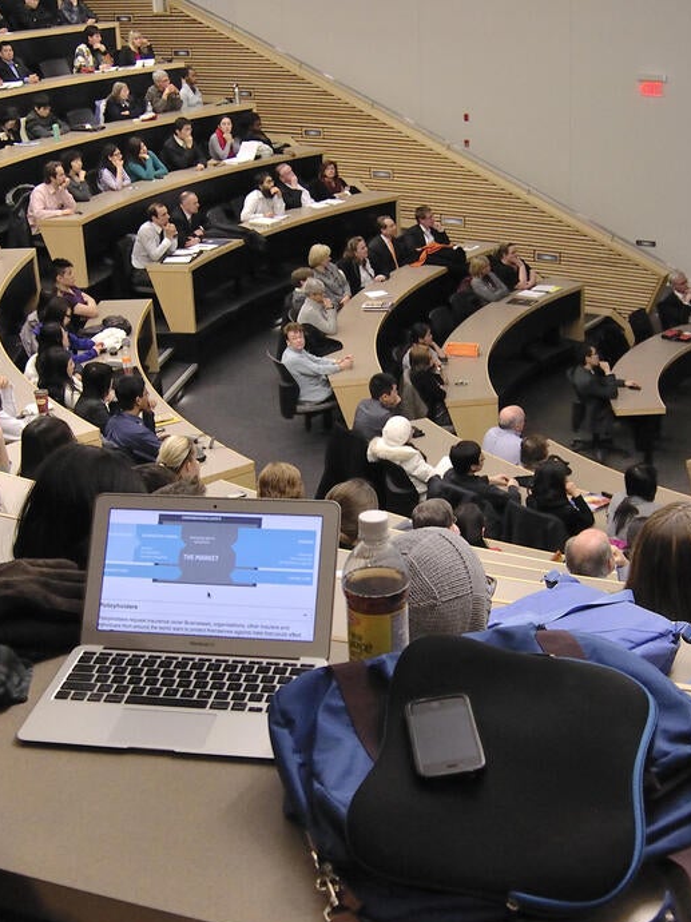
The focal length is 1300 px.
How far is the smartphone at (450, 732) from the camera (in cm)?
147.9
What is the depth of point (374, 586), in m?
1.763
